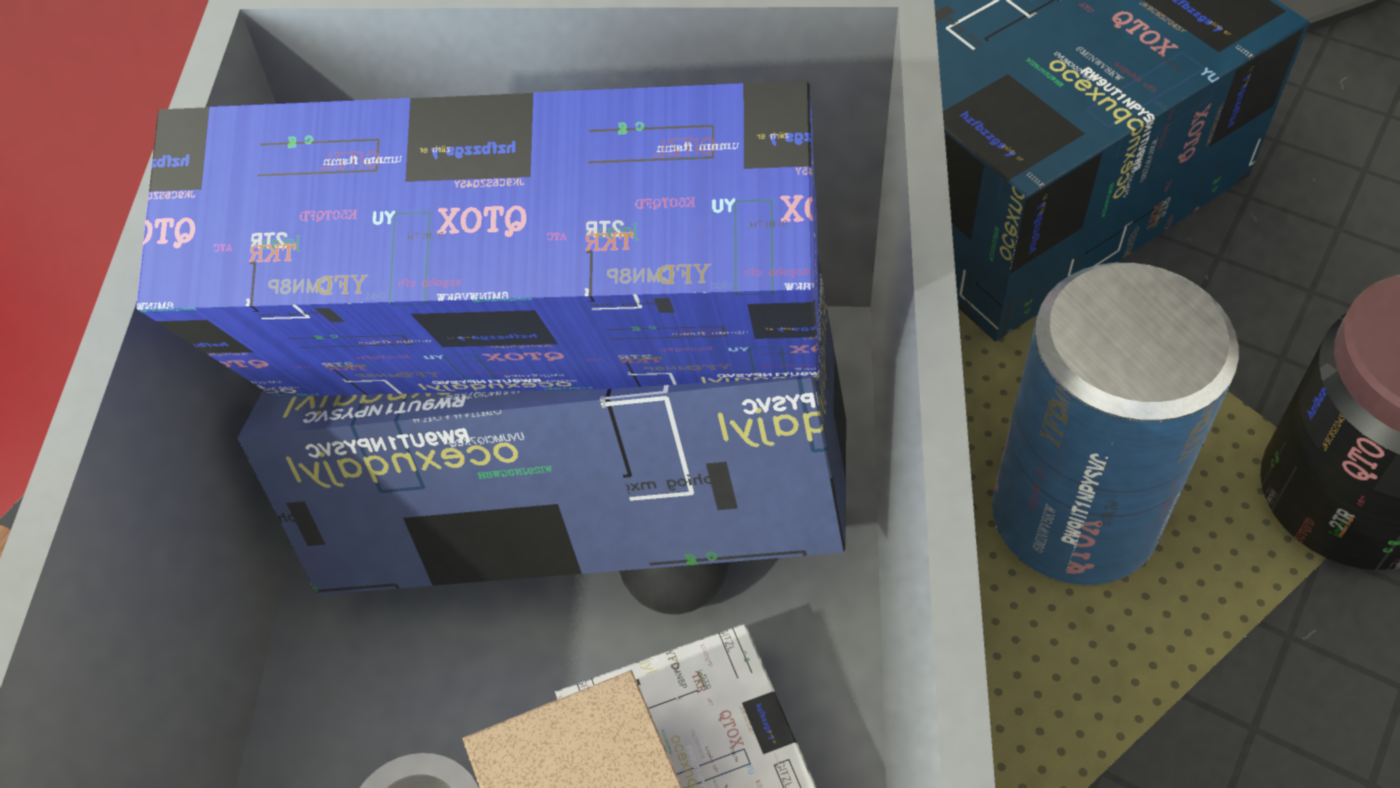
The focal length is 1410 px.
Query: Give me the range from the camera to point 852,486.
(A) 22.6 inches (B) 14.1 inches
Result: (A)
Query: What is the depth value of the can at 1109,419?
(A) 10.9 inches (B) 29.5 inches (C) 17.9 inches
Result: (C)
Query: need distance point 1181,580 to the box at 491,240
(A) 8.8 inches (B) 17.9 inches (C) 12.6 inches
Result: (C)
Query: Point 344,406 is further than the box at 491,240 by how much?
(A) 2.1 inches (B) 4.2 inches
Result: (B)
Query: Identify whichever of point 1089,6 and point 611,271 lies farther from the camera.
(A) point 611,271 (B) point 1089,6
Result: (B)
Query: In terms of distance to the camera, which is greater: point 1303,356 or point 1057,312?
(A) point 1057,312 (B) point 1303,356
Result: (B)
